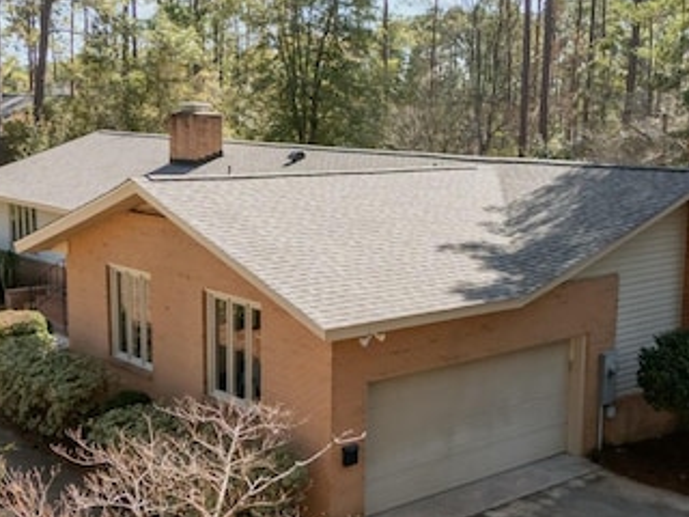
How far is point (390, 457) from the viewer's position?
1105cm

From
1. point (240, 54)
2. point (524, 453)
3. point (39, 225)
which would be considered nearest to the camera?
point (524, 453)

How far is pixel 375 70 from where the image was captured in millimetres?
36942

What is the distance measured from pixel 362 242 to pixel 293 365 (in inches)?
84.7

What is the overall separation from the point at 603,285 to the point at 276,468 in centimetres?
591

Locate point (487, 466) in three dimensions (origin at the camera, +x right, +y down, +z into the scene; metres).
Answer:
(2.00, 2.90, 12.17)

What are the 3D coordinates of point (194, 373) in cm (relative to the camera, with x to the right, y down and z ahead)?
(-211, 163, 1253)

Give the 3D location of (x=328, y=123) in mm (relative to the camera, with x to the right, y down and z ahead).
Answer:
(-640, -5499, 36279)

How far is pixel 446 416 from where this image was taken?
11552 mm

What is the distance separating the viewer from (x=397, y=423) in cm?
1103

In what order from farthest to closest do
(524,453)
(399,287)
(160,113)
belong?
(160,113)
(524,453)
(399,287)

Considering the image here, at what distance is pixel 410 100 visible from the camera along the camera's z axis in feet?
132

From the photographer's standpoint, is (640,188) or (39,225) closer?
(640,188)

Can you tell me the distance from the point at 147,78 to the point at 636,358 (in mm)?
25950

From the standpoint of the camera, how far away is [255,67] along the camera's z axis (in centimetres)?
3777

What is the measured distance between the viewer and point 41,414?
13841 mm

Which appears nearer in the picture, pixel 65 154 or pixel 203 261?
pixel 203 261

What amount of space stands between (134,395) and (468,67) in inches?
1584

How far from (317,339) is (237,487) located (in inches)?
74.9

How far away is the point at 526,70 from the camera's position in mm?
34885

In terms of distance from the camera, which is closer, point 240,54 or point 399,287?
point 399,287

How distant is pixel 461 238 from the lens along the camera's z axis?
42.7ft

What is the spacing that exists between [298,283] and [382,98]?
27.4 m
